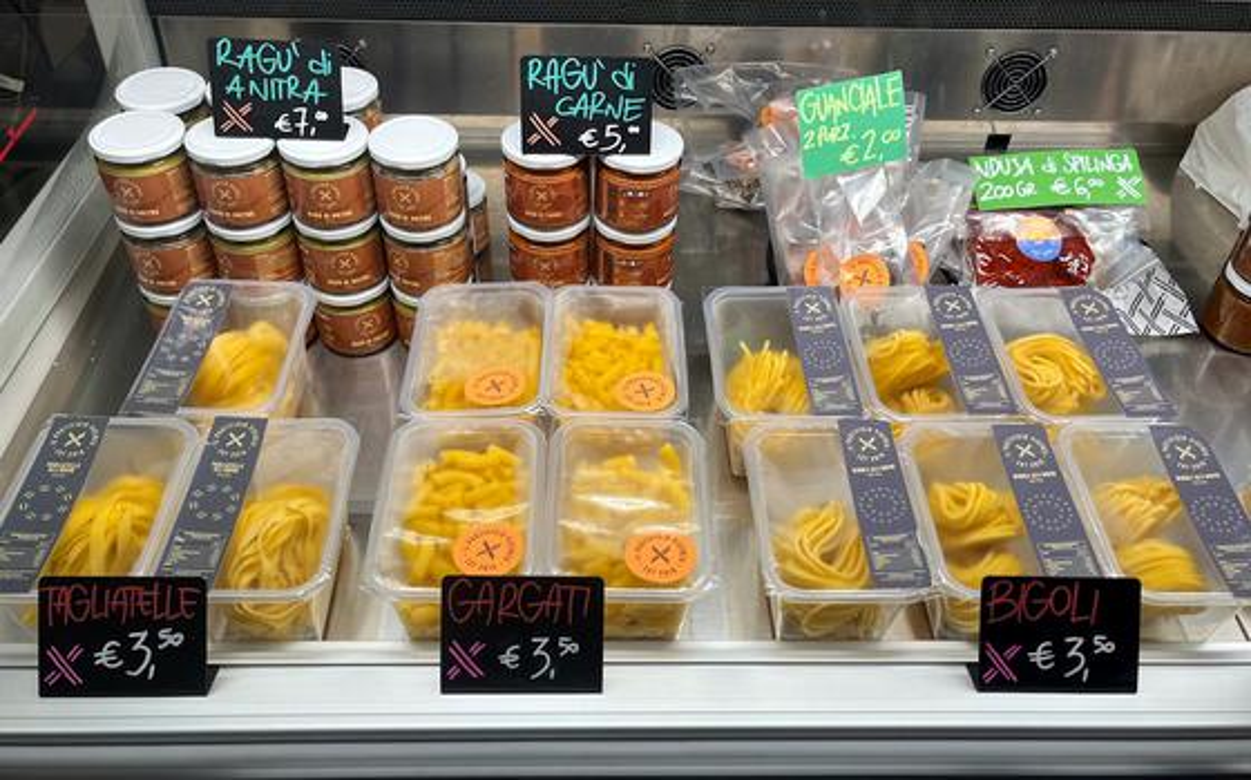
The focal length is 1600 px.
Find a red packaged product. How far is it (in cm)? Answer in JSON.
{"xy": [1028, 249], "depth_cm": 128.7}
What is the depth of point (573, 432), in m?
1.110
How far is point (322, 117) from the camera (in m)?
1.136
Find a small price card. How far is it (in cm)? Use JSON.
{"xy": [1059, 179], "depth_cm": 133.5}
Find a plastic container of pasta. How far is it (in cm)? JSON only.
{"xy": [284, 528], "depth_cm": 102.5}
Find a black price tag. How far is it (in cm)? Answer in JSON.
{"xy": [121, 635], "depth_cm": 94.4}
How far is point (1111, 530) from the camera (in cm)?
105.5
